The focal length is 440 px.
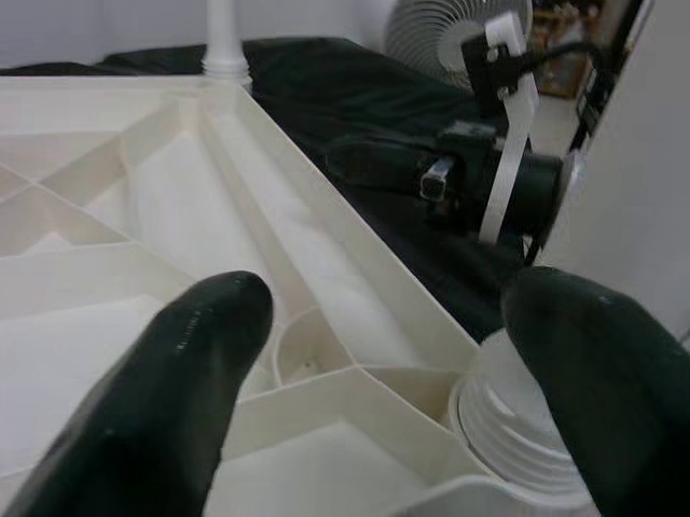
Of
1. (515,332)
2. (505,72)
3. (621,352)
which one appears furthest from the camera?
(505,72)

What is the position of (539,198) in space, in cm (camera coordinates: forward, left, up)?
(23.2, -10.3, 3.2)

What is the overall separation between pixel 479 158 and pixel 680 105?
0.442 ft

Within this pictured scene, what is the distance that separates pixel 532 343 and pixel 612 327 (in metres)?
0.020

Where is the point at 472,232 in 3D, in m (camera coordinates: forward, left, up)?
(0.246, -0.071, 0.015)

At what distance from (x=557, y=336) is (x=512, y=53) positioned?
0.170 meters

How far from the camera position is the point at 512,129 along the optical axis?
219 mm

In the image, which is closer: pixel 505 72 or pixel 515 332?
pixel 515 332

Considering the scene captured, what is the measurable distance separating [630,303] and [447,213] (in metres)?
0.171

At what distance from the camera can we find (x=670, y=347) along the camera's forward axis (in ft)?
0.214

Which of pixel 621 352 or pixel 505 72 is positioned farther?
pixel 505 72

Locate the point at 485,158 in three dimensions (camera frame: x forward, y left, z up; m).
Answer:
(0.235, -0.075, 0.054)

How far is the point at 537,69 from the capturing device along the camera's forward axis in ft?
0.688

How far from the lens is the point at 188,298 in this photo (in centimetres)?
7.9

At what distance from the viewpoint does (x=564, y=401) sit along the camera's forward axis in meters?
0.077

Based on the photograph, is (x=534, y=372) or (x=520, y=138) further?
(x=520, y=138)

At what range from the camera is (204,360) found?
2.60 inches

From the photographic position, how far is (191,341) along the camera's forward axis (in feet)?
0.215

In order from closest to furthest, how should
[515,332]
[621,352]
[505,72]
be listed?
[621,352] → [515,332] → [505,72]

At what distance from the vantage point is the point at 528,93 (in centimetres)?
21.1

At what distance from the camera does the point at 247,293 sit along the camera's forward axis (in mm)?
90

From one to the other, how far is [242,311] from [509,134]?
186 millimetres

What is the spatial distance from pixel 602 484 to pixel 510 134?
18.6cm
